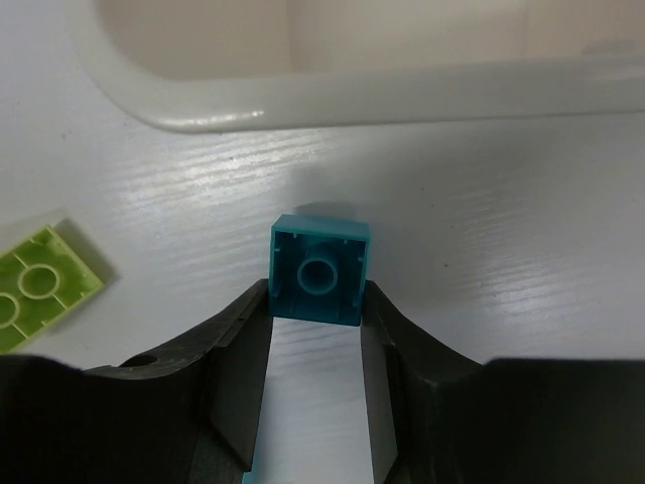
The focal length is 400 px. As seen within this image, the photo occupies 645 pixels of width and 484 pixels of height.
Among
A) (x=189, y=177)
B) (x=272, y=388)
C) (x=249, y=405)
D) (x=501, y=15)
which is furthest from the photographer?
(x=272, y=388)

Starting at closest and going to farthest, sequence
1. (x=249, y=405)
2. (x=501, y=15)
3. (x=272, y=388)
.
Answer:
(x=249, y=405) < (x=501, y=15) < (x=272, y=388)

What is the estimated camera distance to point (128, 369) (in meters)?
0.065

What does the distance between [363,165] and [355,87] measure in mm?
27

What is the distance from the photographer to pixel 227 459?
0.277 ft

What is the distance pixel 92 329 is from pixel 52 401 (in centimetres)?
15.4

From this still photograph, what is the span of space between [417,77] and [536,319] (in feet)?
0.338

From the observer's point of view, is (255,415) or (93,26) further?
(93,26)

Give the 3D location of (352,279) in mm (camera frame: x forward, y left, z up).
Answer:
(137, -7, -14)

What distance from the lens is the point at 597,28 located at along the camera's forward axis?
127 millimetres

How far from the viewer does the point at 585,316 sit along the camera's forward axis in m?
0.153

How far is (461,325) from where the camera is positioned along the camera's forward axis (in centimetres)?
15.8

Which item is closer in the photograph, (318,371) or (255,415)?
(255,415)

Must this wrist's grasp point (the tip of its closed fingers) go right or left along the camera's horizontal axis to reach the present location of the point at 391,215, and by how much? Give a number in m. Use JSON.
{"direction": "right", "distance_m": 0.028}

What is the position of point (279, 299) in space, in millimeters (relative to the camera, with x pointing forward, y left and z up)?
(138, 18, -21)

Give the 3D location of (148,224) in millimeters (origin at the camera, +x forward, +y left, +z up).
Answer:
(154, 72, 6)

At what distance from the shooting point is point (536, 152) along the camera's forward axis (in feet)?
0.454

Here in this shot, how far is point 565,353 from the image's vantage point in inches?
6.22

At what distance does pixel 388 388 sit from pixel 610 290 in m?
0.126

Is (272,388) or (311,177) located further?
(272,388)

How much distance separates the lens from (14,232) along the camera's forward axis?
15.8cm

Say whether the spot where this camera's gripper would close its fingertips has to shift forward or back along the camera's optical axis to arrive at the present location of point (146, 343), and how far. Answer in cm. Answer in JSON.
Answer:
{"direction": "forward", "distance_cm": 1.9}

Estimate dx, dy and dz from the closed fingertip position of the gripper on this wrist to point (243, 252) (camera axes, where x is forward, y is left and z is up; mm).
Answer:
(6, 29, 14)

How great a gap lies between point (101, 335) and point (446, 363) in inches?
6.12

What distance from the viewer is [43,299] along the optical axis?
15.0cm

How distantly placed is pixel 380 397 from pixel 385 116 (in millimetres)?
95

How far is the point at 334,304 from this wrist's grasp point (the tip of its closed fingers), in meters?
0.013
